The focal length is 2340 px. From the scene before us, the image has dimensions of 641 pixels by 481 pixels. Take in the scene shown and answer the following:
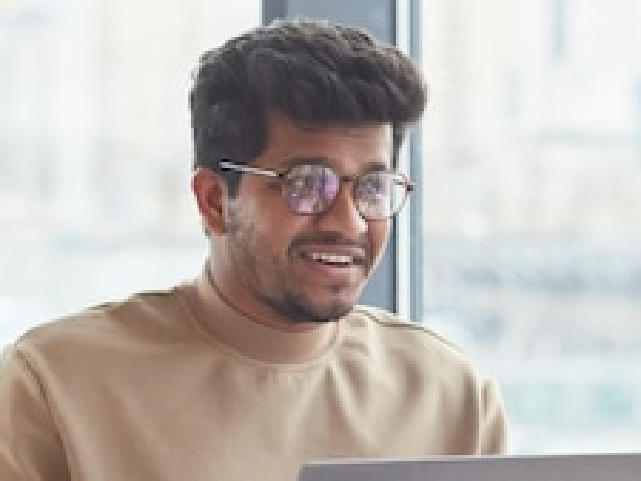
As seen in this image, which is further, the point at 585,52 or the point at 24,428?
the point at 585,52

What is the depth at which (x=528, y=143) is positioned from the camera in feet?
12.6

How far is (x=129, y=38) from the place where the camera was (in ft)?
14.0

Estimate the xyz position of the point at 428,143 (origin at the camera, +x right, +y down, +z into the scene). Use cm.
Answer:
(18, -16, 392)

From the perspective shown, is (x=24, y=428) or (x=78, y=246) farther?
(x=78, y=246)

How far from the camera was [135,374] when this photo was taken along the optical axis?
2832 millimetres

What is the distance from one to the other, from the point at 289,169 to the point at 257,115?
79mm

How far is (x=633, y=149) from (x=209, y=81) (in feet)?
3.58

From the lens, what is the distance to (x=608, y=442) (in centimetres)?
382

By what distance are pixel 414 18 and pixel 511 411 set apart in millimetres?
678

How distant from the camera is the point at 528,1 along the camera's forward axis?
3.83 meters

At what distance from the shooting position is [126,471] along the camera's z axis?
279cm

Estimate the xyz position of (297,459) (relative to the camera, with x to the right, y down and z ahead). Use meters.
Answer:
(-0.03, 0.27, 2.84)

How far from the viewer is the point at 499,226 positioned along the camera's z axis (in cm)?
389

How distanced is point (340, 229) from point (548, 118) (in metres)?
1.12

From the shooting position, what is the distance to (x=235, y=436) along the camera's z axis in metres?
2.82

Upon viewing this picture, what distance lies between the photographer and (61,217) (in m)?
4.34

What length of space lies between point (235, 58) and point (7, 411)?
1.67 feet

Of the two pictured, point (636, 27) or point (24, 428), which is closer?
point (24, 428)

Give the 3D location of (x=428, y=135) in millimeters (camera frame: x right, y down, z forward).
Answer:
(181, -177, 3919)

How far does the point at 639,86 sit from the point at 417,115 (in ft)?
3.30
